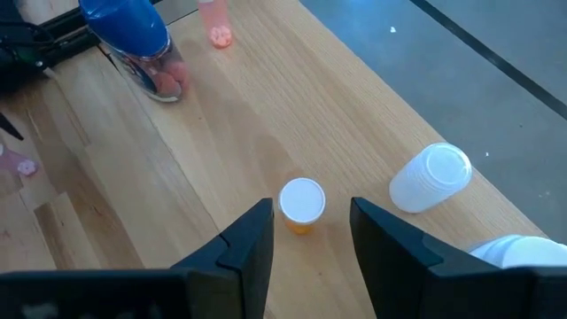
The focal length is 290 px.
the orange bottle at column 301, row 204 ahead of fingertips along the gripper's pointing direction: 4.9 centimetres
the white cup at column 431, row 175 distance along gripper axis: 6.2 centimetres
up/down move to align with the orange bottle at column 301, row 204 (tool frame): down 2.5 centimetres
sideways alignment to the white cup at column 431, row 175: right 7.5 centimetres
